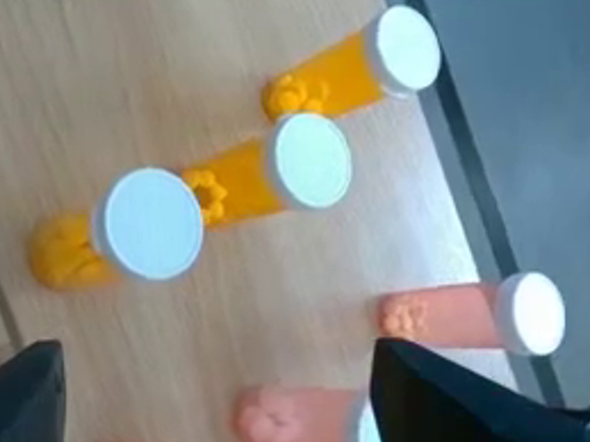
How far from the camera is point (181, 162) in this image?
251 millimetres

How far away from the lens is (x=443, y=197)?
332mm

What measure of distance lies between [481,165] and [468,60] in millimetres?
273

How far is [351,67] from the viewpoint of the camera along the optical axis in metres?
0.252

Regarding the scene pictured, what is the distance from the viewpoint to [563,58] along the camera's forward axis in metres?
2.286

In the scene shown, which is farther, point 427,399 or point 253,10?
point 253,10

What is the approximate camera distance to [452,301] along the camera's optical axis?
0.287 metres

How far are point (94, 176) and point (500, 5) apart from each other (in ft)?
6.786

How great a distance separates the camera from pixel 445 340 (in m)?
0.290

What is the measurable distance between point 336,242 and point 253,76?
70 mm

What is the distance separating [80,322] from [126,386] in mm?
25

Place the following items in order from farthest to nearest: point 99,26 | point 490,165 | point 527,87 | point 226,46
point 527,87 → point 490,165 → point 226,46 → point 99,26

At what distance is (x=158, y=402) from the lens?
0.754 ft

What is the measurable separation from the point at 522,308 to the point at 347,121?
96 millimetres

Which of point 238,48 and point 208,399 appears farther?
point 238,48

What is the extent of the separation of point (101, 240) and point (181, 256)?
2.0 centimetres

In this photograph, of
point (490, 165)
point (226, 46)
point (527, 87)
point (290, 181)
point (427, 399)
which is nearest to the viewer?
point (427, 399)

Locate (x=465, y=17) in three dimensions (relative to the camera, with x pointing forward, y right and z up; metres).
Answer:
(2.027, 0.426, 0.525)

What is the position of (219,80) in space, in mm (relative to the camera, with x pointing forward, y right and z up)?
(267, -28, 50)

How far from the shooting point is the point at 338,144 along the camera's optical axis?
8.73 inches

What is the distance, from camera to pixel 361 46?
0.245 meters

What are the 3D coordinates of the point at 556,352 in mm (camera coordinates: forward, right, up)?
(2069, 668, -345)

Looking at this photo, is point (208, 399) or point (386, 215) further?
point (386, 215)
